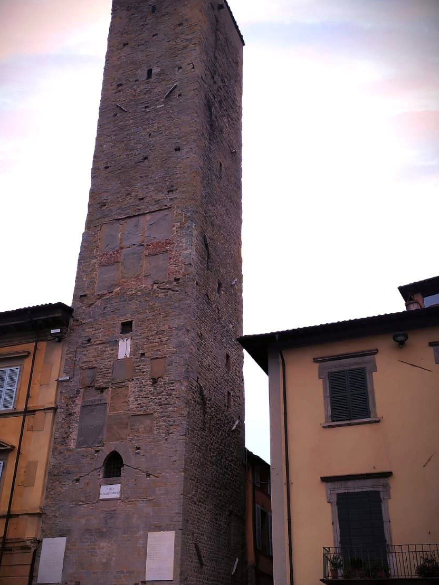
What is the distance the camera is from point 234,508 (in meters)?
21.6

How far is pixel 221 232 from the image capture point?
25.4 meters

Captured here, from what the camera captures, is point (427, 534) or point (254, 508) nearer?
point (427, 534)

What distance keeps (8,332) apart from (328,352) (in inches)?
449

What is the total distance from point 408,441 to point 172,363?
24.9 ft

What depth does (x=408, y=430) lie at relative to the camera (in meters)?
16.3

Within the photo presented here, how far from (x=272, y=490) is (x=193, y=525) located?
9.69 feet

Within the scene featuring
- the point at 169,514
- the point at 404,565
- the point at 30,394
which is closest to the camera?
the point at 404,565

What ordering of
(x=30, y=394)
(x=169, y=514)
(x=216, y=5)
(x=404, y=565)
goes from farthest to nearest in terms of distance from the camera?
(x=216, y=5) → (x=30, y=394) → (x=169, y=514) → (x=404, y=565)

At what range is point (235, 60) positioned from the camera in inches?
1274

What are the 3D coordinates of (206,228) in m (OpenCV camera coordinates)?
(-0.50, -2.35, 23.98)

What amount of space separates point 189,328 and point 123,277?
3511 millimetres

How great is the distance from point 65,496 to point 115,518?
1947 millimetres

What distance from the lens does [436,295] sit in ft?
69.5

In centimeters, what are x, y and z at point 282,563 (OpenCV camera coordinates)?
(158, 680, 1587)

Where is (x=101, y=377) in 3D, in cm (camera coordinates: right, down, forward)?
(-385, 277, 2084)

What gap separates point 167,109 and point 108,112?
2.97 metres

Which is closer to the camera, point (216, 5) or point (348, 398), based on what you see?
point (348, 398)

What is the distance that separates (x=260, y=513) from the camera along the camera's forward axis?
2442 cm

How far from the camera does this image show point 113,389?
2048 centimetres

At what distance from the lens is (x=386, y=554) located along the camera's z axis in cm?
1492

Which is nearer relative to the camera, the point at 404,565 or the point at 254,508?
the point at 404,565

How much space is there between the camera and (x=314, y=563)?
15.6 metres
